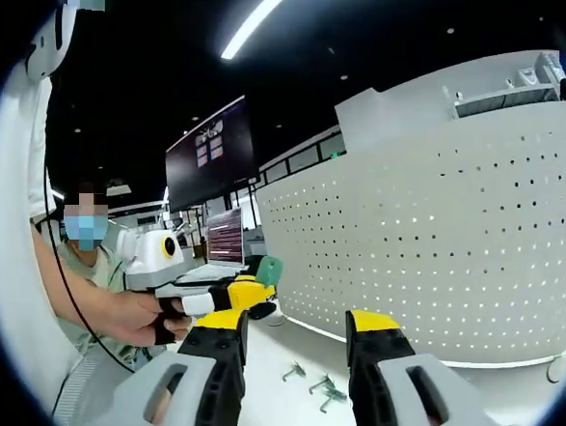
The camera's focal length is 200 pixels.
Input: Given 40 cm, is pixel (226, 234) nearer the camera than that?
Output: No
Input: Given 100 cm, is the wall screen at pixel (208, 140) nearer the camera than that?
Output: Yes
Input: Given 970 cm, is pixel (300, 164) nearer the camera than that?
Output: Yes
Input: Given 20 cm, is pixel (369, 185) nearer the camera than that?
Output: No
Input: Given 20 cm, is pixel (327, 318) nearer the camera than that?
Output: No
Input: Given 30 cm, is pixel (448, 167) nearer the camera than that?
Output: Yes
